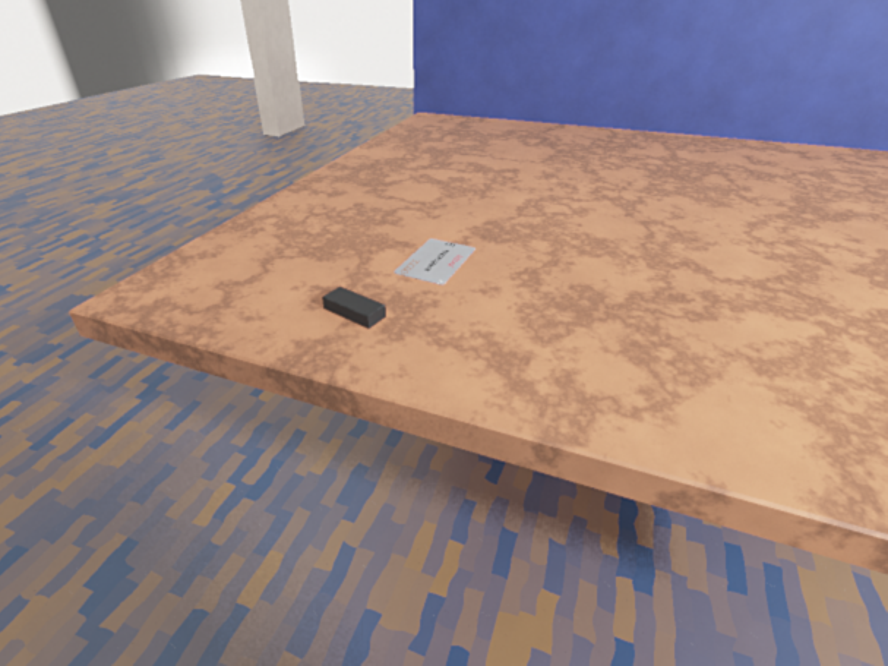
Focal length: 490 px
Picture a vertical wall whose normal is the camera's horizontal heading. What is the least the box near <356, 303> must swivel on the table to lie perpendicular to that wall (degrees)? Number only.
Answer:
57
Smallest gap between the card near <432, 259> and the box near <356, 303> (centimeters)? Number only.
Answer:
6.4
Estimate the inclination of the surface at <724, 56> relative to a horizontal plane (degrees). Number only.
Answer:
90
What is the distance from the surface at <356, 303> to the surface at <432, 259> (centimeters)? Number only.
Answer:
12.3
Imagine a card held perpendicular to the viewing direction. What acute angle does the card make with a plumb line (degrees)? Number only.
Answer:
36
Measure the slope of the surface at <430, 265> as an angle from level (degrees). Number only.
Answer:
0
